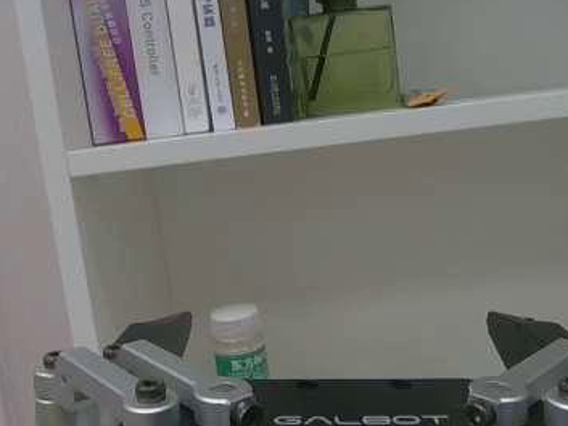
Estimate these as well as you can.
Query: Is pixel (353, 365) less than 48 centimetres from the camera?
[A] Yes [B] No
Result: B
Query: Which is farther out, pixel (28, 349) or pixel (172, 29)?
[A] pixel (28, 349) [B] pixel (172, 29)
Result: A
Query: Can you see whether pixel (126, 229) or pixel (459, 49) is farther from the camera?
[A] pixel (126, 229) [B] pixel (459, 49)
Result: B
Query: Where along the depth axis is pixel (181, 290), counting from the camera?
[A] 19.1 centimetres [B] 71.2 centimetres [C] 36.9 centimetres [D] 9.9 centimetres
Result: B
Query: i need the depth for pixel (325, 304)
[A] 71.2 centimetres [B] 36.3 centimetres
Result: A
